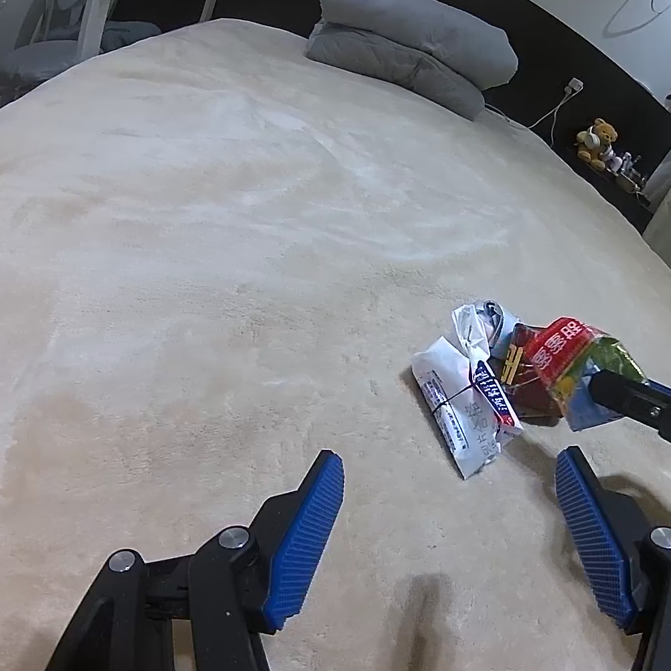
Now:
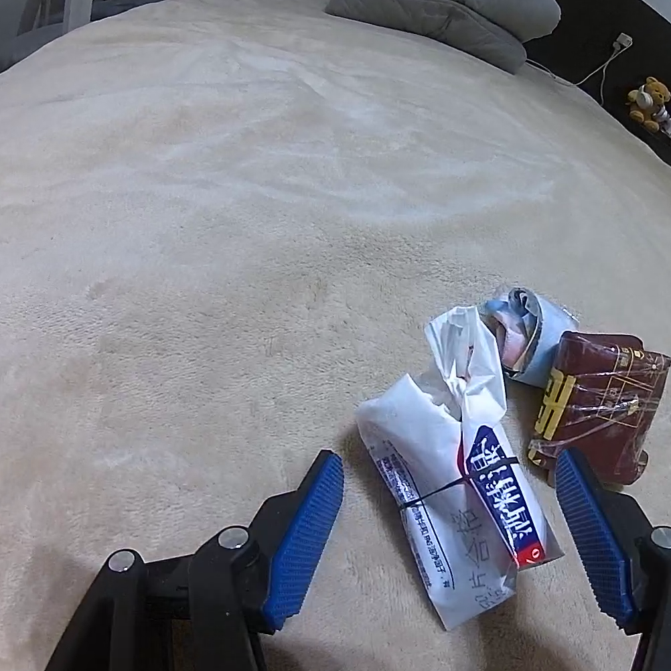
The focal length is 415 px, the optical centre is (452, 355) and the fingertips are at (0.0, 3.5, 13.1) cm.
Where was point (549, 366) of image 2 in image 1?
[508, 343]
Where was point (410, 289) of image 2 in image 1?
[423, 304]
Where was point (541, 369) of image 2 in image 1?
[503, 345]
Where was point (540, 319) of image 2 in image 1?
[502, 318]
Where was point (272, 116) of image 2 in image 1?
[310, 176]
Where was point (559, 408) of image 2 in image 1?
[514, 368]
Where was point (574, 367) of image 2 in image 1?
[521, 344]
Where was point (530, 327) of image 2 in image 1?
[496, 324]
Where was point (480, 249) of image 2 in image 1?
[462, 279]
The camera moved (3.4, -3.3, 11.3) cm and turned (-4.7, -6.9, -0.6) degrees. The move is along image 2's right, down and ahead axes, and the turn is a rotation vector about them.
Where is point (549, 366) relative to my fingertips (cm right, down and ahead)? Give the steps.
In image 1: (508, 343)
Lens distortion: small
With the camera's turn undone = (508, 343) rotated by (4.7, 6.9, 0.6) degrees = (561, 309)
Disparity in y = 309 - 366 = -57 px
Pixels from centre = 309 - 355 = -46 px
Depth = (focal length * move down - pixels from centre * move ahead) / disparity = (415 * (-3.3) - (-46) * 11.3) / (-57) = (-1369.5 - (-519.8)) / (-57) = -849.7 / (-57) = 14.9 cm
Right of the camera = (x - centre x) * depth / focal length = (549 - 452) * 14.9 / 415 = 3.5 cm
Down from the camera = (y - centre y) * depth / focal length = (366 - 355) * 14.9 / 415 = 0.4 cm
Offset = (right, down, depth) - fingertips = (3.5, 0.4, 14.9) - (0.0, 3.5, 13.1) = (3.5, -3.1, 1.8) cm
Is that point where the fingertips would close? no
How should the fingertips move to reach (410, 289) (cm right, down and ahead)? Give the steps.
In image 1: (423, 304)
Lens distortion: small
With the camera's turn undone = (423, 304) rotated by (4.7, 6.9, 0.6) degrees = (474, 269)
Disparity in x = 474 - 410 = 64 px
Pixels from centre = 474 - 452 = 22 px
Depth = (focal length * move right - pixels from centre * move ahead) / disparity = (415 * 3.4 - 22 * 11.3) / 64 = (1411 - 248.6) / 64 = 1162.4 / 64 = 18.2 cm
Right of the camera = (x - centre x) * depth / focal length = (410 - 452) * 18.2 / 415 = -1.8 cm
Down from the camera = (y - centre y) * depth / focal length = (289 - 355) * 18.2 / 415 = -2.9 cm
Offset = (right, down, depth) - fingertips = (-1.8, -2.9, 18.2) - (0.0, 3.5, 13.1) = (-1.8, -6.4, 5.1) cm
Is that point where the fingertips would close? no
